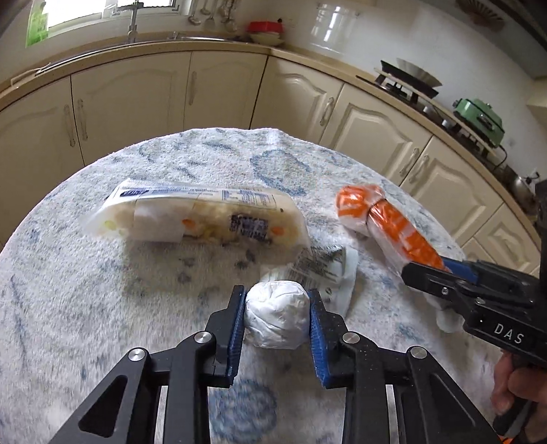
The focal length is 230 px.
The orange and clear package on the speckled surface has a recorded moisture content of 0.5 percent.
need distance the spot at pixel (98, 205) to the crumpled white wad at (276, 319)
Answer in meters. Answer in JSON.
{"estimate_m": 0.209}

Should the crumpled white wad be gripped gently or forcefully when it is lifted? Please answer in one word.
Gently

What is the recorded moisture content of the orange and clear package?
0.5 percent

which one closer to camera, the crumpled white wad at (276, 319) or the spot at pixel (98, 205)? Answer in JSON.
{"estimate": "crumpled white wad at (276, 319)"}

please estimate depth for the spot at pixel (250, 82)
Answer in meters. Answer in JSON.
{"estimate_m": 0.897}

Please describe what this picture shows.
The picture shows a black gripper at a crumpled white wad on a speckled grey surface, with several plastic packages nearby, another black gripper at the right, and kitchen cabinets in the background.

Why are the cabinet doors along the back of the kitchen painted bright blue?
The cabinet doors are not bright blue; they are cream-coloured.

